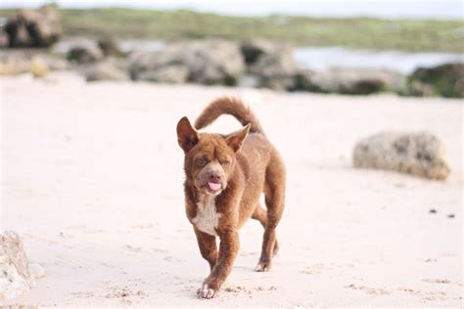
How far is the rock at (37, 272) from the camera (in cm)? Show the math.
Opposite edges: (29, 270), (45, 270)
Physical size ≈ 11.8 cm
Size in pixels = 45 − 29 = 16 px
Focal length ≈ 840 px
Distance from the camera = focal length × physical size ÷ size in pixels = 840 × 11.8 ÷ 16 = 619.5 cm
